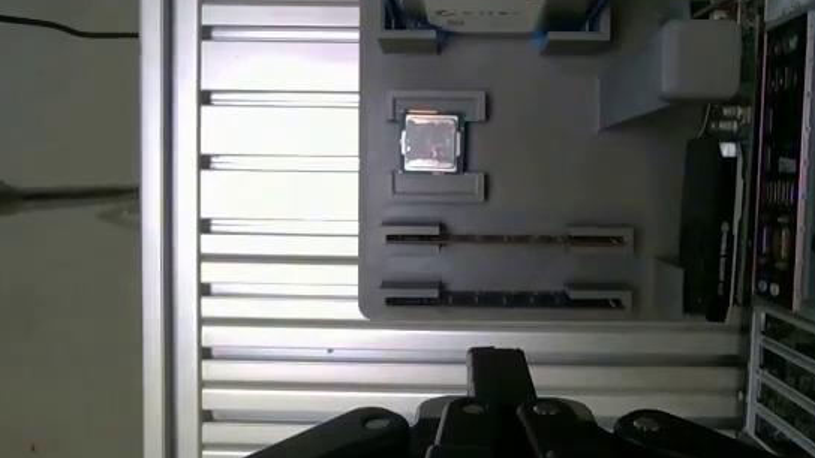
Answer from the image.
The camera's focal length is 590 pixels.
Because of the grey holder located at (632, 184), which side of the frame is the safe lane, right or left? Left.
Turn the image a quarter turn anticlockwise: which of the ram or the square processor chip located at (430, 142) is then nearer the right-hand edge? The ram.
